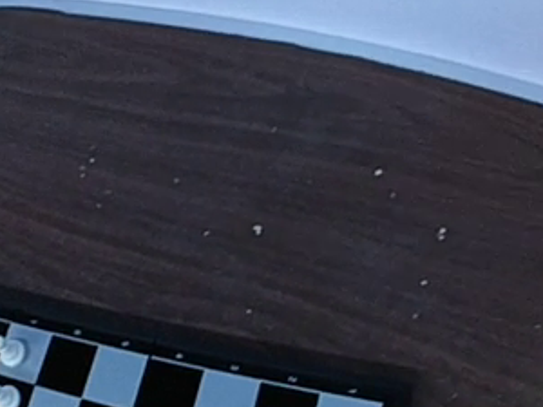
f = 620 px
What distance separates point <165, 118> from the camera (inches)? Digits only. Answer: 17.3
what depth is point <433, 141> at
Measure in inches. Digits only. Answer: 15.9
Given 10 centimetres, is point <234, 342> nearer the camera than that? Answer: No.
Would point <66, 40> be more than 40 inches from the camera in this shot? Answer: No.
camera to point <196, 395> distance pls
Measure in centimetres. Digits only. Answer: 31.0
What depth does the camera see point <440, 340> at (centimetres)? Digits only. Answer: 32.8
